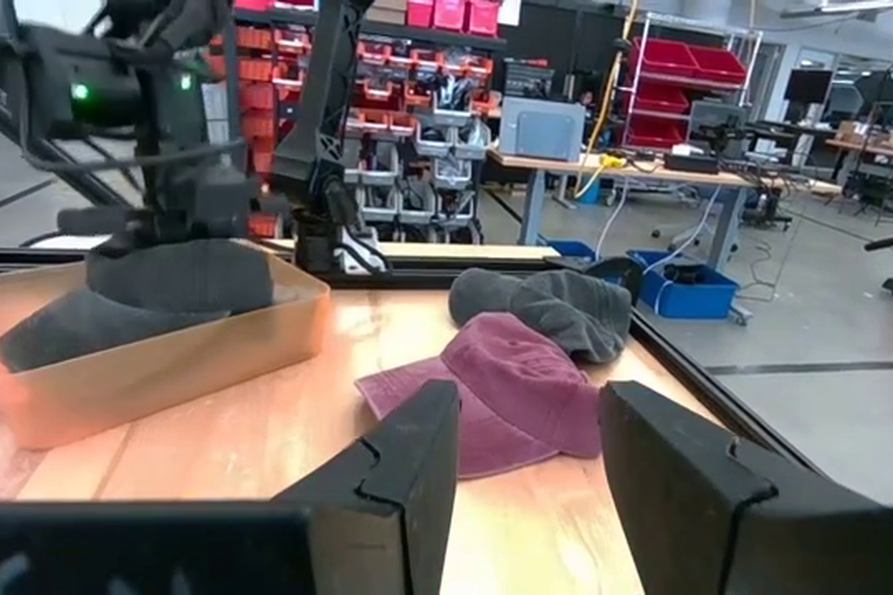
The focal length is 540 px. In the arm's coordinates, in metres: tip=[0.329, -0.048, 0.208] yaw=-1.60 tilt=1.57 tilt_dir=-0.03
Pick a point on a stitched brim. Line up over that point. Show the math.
Stitched brim: at (501, 448)
Going straight down, the gripper lands: below the picture
Offset right in the picture ~ 0.023 m
Offset up in the picture ~ 0.236 m
Picture right, in the arm's axes = (cos(yaw), sin(yaw)) = (cos(-1.60), sin(-1.60)) = (-0.029, -1.000)
Picture up, in the arm's axes = (-sin(yaw), cos(yaw)) = (1.000, -0.029)
Move = offset right * picture right + offset up * picture up = 0.023 * (-0.029, -1.000) + 0.236 * (1.000, -0.029) = (0.235, -0.030) m
Goal = tip + move = (0.329, -0.048) + (0.235, -0.030) = (0.564, -0.078) m
Length of the move = sqrt(0.235**2 + (-0.030)**2) = 0.237 m
Lined up before moving (within 0.02 m)? 0.237 >= 0.02, so no
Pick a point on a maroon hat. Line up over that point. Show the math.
Maroon hat: at (528, 394)
Going straight down, the gripper lands: below the picture
Offset right in the picture ~ 0.040 m
Offset up in the picture ~ 0.259 m
Picture right, in the arm's axes = (cos(yaw), sin(yaw)) = (cos(-1.60), sin(-1.60)) = (-0.029, -1.000)
Picture up, in the arm's axes = (-sin(yaw), cos(yaw)) = (1.000, -0.029)
Move = offset right * picture right + offset up * picture up = 0.040 * (-0.029, -1.000) + 0.259 * (1.000, -0.029) = (0.258, -0.048) m
Goal = tip + move = (0.329, -0.048) + (0.258, -0.048) = (0.587, -0.096) m
Length of the move = sqrt(0.258**2 + (-0.048)**2) = 0.262 m
Lined up before moving (within 0.02 m)? 0.262 >= 0.02, so no
